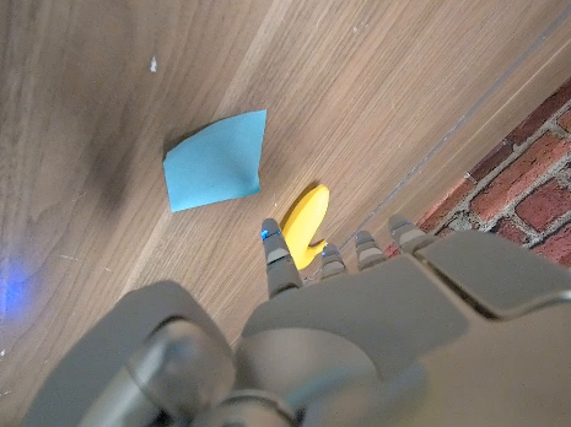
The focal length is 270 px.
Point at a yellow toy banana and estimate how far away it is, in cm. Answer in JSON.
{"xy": [306, 216], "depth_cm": 31.5}
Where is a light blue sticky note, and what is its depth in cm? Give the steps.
Location: (211, 163)
Opposite edges: (165, 172), (260, 151)
Apparent size = √((260 - 165)² + (172 - 151)²) = 97 px
True size ≈ 7.4 cm
Depth = focal length · true size / apparent size = 270 · 7.4 / 97 = 20.6 cm
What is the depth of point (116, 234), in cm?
21.2
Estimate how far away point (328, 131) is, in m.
0.260
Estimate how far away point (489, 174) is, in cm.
57.9
